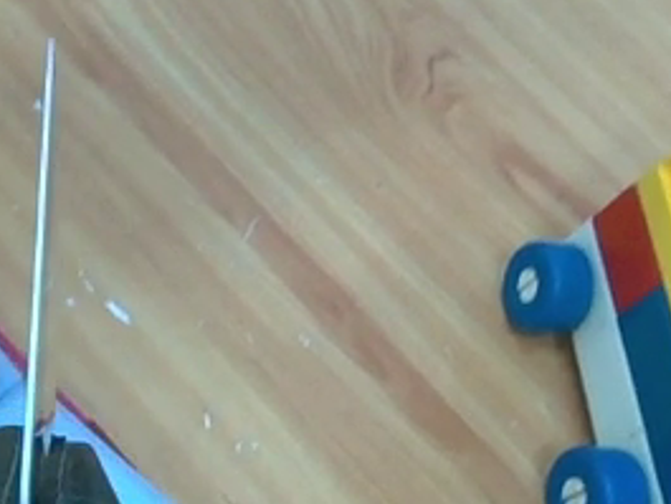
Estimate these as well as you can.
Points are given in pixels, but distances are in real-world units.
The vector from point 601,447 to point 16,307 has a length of 6.3 inches.
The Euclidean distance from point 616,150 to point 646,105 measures 1.1 inches.
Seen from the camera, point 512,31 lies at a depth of 16.3 inches.
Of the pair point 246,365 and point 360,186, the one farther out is point 360,186.
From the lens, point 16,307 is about 11.0 inches away.
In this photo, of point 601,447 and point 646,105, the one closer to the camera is point 601,447.
